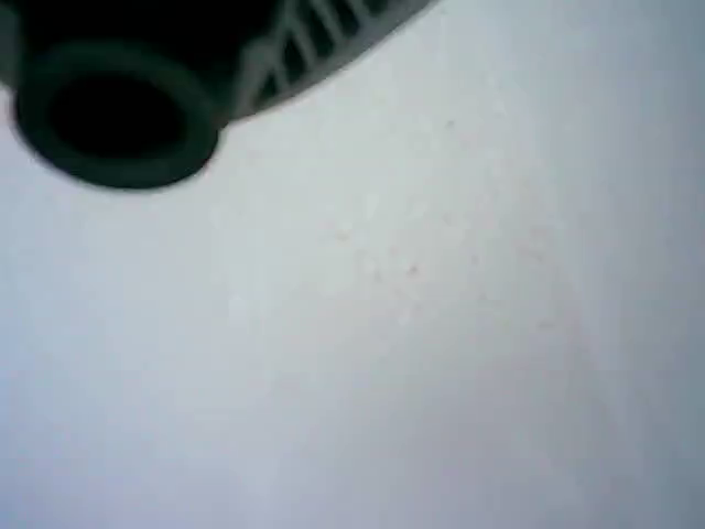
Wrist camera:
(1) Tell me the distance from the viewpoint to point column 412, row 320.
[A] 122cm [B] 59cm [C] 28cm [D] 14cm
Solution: C
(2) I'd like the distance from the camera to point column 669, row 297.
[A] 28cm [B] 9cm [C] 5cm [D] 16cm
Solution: A
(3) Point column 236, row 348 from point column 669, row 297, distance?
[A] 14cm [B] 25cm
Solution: B
